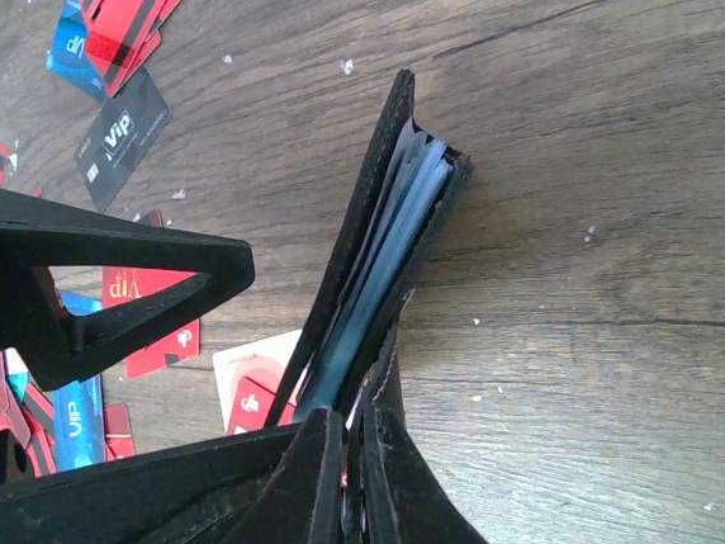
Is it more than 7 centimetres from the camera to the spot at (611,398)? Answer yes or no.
Yes
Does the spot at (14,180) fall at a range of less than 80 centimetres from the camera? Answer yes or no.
Yes
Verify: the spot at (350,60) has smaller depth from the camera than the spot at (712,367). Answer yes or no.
No
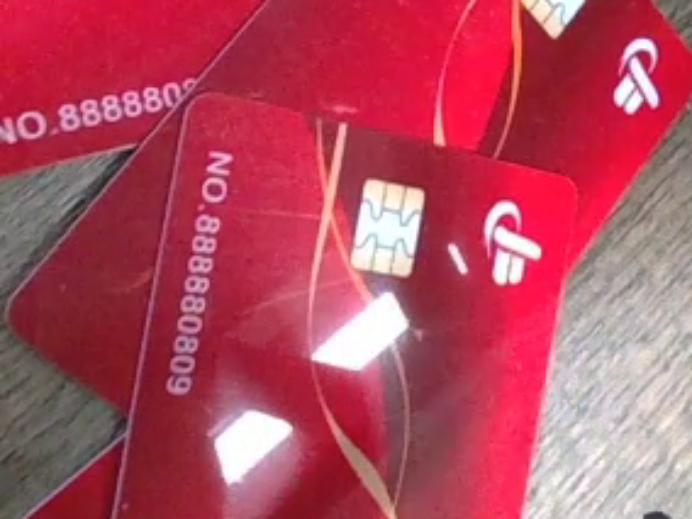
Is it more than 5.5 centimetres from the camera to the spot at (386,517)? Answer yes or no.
Yes
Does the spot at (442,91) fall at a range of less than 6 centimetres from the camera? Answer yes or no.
No
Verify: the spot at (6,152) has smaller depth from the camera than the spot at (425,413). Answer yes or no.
Yes
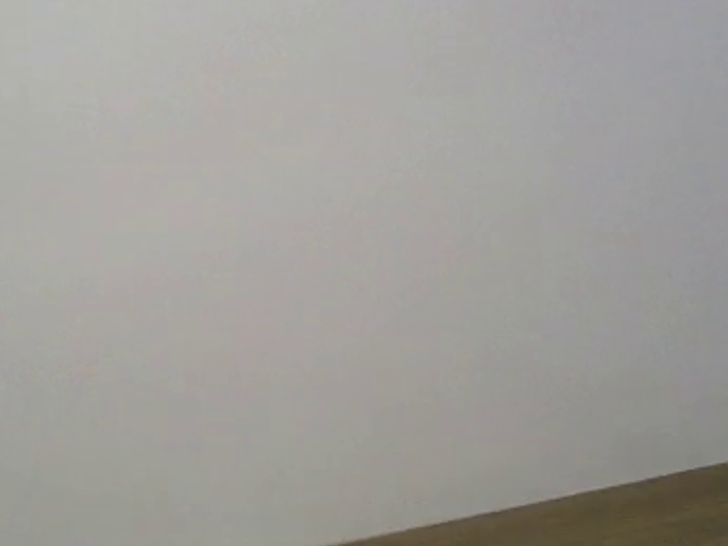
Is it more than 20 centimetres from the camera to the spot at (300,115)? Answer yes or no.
Yes
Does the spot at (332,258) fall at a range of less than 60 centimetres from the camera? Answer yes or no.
Yes
